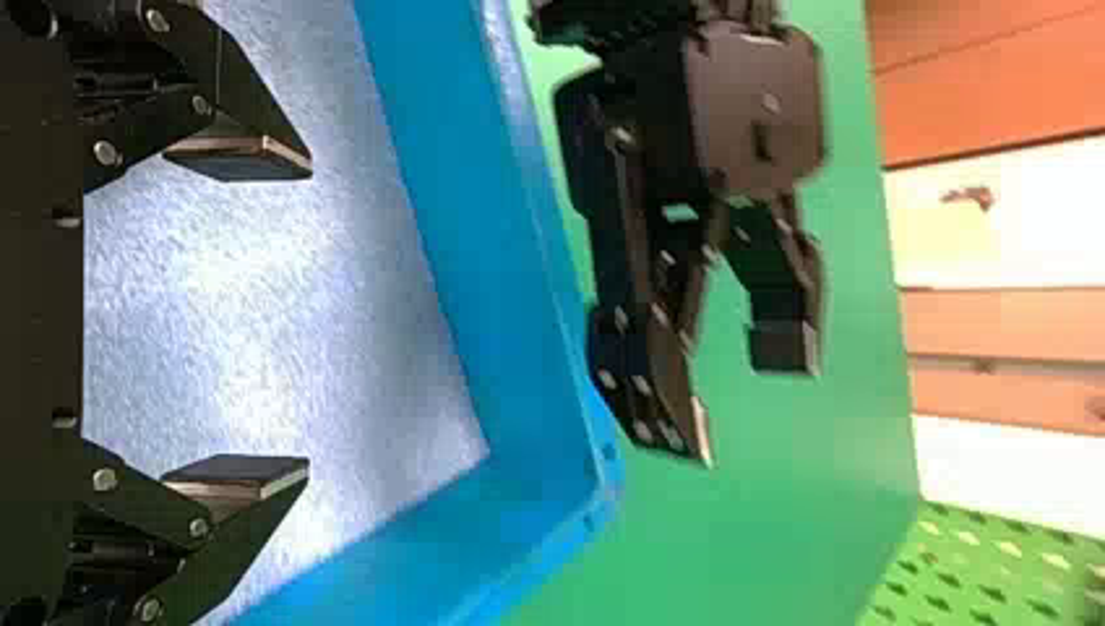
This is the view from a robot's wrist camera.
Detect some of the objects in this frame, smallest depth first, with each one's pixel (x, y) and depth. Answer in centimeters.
1. blue plastic tray: [457, 100]; 26.2 cm
2. green perforated board: [955, 567]; 79.0 cm

